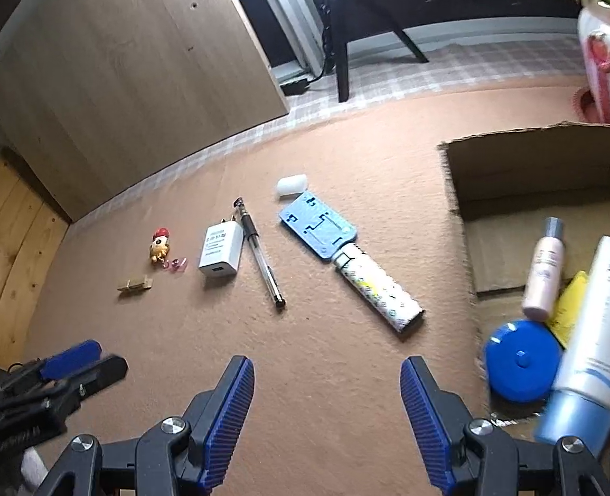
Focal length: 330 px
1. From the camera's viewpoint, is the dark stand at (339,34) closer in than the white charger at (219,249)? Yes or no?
no
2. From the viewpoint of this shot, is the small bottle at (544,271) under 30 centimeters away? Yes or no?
yes
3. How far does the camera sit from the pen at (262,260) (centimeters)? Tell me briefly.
The range from the camera to the pen at (262,260) is 29 centimeters.
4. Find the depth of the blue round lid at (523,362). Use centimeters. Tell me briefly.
The blue round lid at (523,362) lies at roughly 15 centimeters from the camera.
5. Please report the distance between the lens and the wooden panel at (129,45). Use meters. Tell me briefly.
The wooden panel at (129,45) is at a depth of 0.36 meters.
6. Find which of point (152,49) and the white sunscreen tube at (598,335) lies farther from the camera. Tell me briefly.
As for point (152,49) and the white sunscreen tube at (598,335), the farther away is point (152,49).
